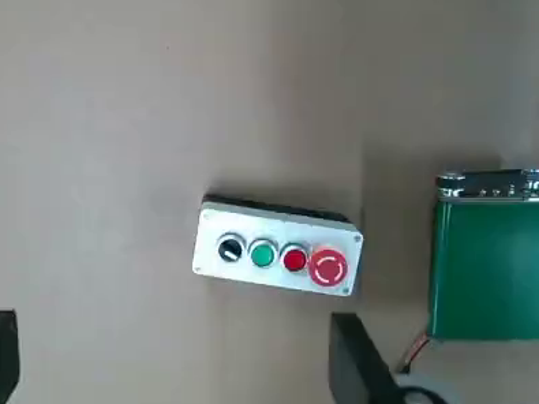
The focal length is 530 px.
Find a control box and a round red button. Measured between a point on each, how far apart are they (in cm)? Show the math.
Control box: pixel (250, 240), depth ≈ 54.6 cm
Round red button: pixel (329, 268), depth ≈ 52.9 cm
Offset in the image plane ≈ 8.2 cm
Depth offset = 54.6 − 52.9 = 1.7 cm
Total distance = √(offset in the image plane² + depth offset²) = √(8.2² + 1.7²) = 8.4 cm
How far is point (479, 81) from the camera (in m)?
0.58
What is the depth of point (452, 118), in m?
0.59
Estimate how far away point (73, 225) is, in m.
0.62
